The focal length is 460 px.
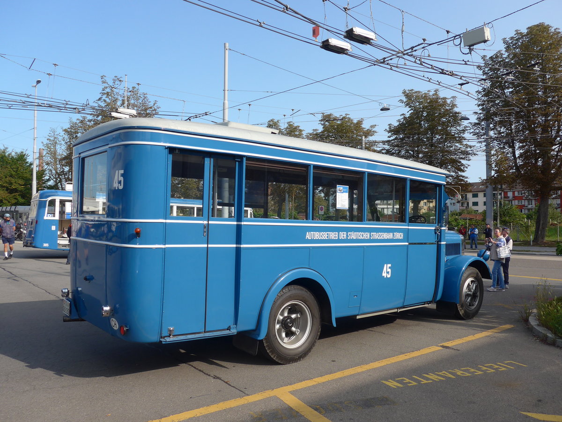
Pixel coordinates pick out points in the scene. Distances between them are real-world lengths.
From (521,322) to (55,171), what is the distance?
4029cm

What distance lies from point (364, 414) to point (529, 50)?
35.0m

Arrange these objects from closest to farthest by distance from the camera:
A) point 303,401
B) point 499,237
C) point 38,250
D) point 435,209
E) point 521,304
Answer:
1. point 303,401
2. point 435,209
3. point 521,304
4. point 499,237
5. point 38,250

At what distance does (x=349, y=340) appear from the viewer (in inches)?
266

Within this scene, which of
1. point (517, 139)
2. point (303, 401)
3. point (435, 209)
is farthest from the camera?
point (517, 139)

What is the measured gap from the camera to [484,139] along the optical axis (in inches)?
1121

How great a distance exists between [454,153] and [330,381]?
1264 inches

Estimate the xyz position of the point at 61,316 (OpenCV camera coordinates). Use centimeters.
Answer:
(-384, 184, 805)

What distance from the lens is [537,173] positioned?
32406 millimetres

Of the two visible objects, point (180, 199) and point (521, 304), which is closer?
point (180, 199)

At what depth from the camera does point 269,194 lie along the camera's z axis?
5.52 meters

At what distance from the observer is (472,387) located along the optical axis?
4867 millimetres

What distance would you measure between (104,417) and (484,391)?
12.2 feet

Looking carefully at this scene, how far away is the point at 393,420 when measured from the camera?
13.1 ft

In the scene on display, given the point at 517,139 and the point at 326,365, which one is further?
the point at 517,139

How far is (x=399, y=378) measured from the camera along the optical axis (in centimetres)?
511

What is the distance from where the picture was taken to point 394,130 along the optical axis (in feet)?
121

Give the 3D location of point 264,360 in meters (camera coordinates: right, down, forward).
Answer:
(-0.20, 1.83, 5.64)

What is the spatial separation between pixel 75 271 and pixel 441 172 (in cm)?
614

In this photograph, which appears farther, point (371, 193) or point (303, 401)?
point (371, 193)

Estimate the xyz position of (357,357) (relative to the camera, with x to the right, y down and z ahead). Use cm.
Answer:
(97, 187, 589)

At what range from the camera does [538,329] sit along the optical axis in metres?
7.08

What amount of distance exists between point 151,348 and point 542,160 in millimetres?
34379
